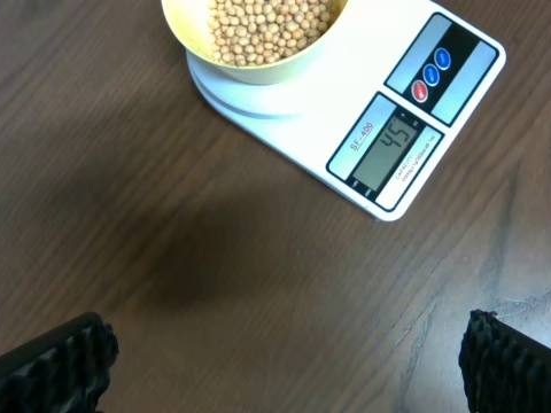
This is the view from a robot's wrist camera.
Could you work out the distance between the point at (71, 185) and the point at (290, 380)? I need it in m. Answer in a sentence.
It's about 0.23 meters.
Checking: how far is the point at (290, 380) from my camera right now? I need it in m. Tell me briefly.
Depth: 0.25 meters.
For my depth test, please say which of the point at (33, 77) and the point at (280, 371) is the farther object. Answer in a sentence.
It's the point at (33, 77).
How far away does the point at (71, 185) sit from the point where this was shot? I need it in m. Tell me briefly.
Maybe 0.31 meters.
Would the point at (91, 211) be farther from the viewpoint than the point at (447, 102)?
yes
